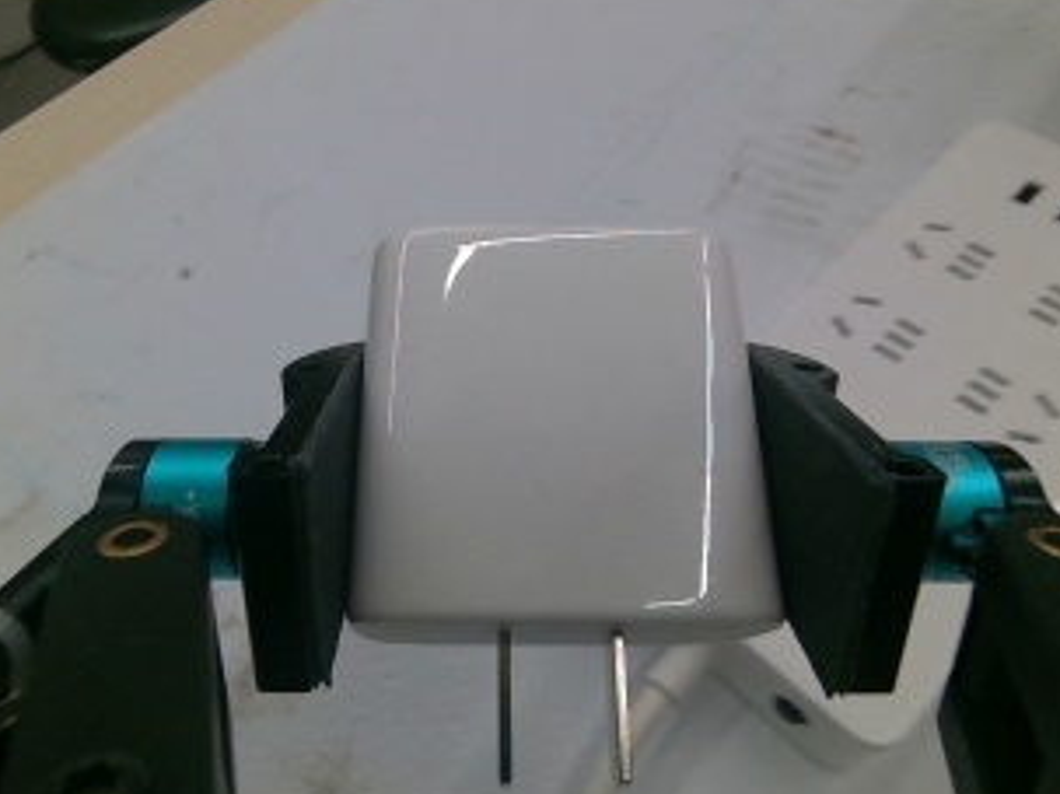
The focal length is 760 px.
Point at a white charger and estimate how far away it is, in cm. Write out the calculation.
Pixel: (561, 526)
Endpoints: (358, 503), (764, 503)
Size in the image = 764 - 358 = 406 px
Actual size ~ 4.9 cm
Distance from the camera = focal length * actual size / size in the image = 760 * 4.9 / 406 = 9.2 cm
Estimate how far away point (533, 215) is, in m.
0.301
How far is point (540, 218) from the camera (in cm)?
30.0
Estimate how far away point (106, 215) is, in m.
0.316
